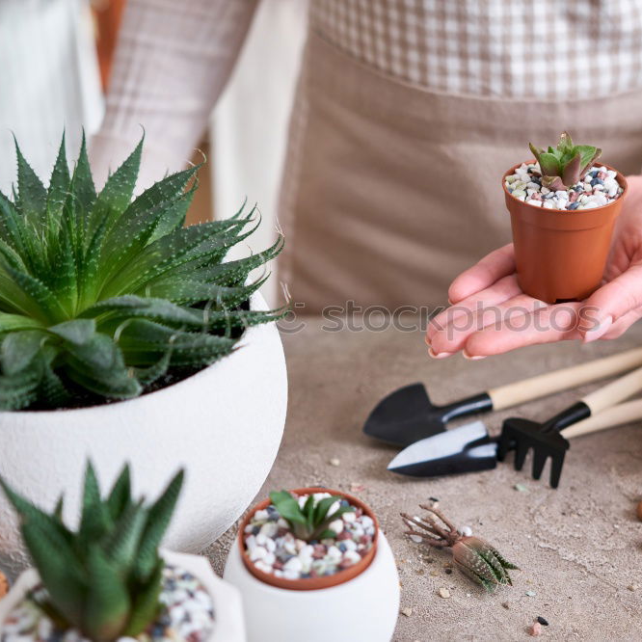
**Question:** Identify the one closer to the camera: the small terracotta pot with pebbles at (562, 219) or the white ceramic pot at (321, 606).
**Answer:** white ceramic pot

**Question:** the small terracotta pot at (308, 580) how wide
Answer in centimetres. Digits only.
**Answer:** 5.8

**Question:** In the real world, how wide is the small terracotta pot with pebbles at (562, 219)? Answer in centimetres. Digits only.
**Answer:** 5.5

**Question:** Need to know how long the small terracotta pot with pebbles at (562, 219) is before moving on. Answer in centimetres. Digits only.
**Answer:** 9.0

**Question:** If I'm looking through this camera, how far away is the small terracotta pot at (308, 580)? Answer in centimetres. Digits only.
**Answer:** 56.8

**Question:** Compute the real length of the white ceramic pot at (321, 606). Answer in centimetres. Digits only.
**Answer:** 6.5

